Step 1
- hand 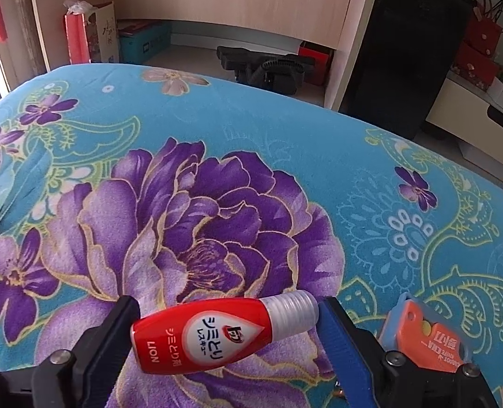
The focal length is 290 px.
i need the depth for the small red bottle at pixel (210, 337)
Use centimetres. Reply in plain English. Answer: From the lens, the small red bottle at pixel (210, 337) is about 9.2cm away.
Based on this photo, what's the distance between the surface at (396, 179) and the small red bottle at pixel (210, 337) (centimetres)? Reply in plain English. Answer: As the crow flies, the surface at (396, 179) to the small red bottle at pixel (210, 337) is 20.7cm.
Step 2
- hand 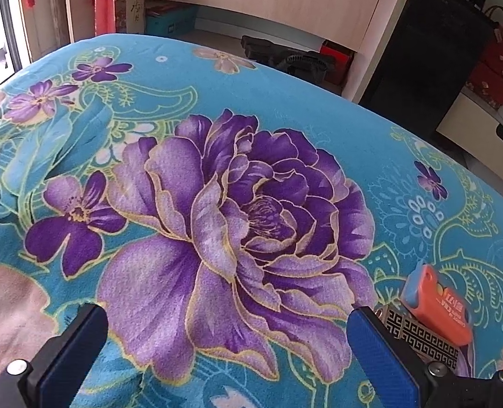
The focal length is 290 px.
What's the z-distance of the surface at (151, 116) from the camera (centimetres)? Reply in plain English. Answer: The estimated depth of the surface at (151, 116) from the camera is 22.5cm.
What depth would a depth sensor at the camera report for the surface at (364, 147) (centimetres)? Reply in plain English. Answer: Along the camera's viewing axis, the surface at (364, 147) is 25.9cm out.
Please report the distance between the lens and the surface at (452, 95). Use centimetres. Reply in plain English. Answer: The range from the camera to the surface at (452, 95) is 91.1cm.
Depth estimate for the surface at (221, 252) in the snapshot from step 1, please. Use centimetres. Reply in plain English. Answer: From where the picture was taken, the surface at (221, 252) in the snapshot from step 1 is about 16.6cm away.
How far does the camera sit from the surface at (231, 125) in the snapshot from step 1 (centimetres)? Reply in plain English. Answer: Relative to the camera, the surface at (231, 125) in the snapshot from step 1 sits at a depth of 24.3cm.
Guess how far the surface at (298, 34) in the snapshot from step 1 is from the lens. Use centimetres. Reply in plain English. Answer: The distance from the camera to the surface at (298, 34) in the snapshot from step 1 is 109.9cm.
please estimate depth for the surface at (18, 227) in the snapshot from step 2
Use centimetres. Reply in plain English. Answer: From where the picture was taken, the surface at (18, 227) in the snapshot from step 2 is about 13.7cm away.
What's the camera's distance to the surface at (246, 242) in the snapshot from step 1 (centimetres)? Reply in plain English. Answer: Looking through the camera, the surface at (246, 242) in the snapshot from step 1 is about 17.3cm away.
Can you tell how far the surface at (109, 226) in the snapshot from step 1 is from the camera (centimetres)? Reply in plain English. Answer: Measured from the camera, the surface at (109, 226) in the snapshot from step 1 is 16.3cm away.
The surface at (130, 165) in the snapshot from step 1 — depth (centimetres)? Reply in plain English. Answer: The surface at (130, 165) in the snapshot from step 1 has a depth from the camera of 19.9cm.
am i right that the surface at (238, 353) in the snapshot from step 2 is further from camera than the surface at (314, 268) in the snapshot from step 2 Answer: no
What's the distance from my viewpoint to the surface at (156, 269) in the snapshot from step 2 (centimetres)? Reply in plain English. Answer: The surface at (156, 269) in the snapshot from step 2 is at a depth of 14.9cm.
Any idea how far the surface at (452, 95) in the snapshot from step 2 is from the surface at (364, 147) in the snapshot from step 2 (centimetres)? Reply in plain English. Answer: The distance separating the surface at (452, 95) in the snapshot from step 2 and the surface at (364, 147) in the snapshot from step 2 is roughly 105.2cm.
